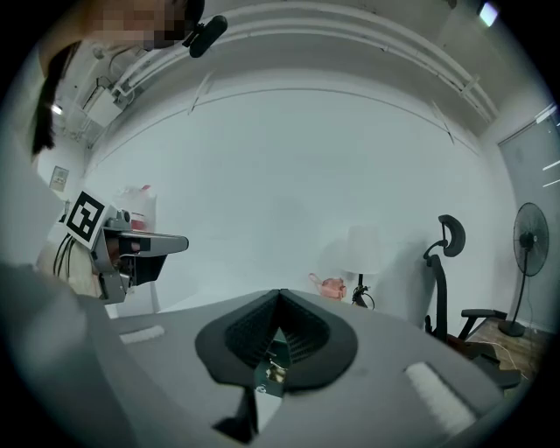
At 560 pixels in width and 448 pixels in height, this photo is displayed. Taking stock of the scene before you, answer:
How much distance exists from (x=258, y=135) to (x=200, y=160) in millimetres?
403

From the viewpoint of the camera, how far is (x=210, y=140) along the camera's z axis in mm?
747

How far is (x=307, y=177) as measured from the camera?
0.654m

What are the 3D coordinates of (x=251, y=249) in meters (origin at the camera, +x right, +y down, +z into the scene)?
(-0.139, 0.128, 0.628)

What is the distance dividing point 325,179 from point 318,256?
38.9 centimetres

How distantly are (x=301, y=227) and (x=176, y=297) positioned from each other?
872mm

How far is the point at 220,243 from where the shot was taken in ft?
2.122

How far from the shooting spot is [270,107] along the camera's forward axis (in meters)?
0.741

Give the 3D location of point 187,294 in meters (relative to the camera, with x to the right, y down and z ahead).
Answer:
(-0.543, 0.417, 0.630)

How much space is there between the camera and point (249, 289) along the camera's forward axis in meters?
0.602

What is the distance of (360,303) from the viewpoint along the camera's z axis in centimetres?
42.1

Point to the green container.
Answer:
(274, 370)

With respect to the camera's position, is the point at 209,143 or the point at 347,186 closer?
the point at 347,186

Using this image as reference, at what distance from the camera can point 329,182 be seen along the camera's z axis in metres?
0.641

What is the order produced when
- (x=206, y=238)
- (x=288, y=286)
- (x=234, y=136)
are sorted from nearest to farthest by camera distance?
1. (x=288, y=286)
2. (x=206, y=238)
3. (x=234, y=136)

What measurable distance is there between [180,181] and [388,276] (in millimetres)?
1350

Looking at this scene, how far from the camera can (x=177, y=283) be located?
643 mm
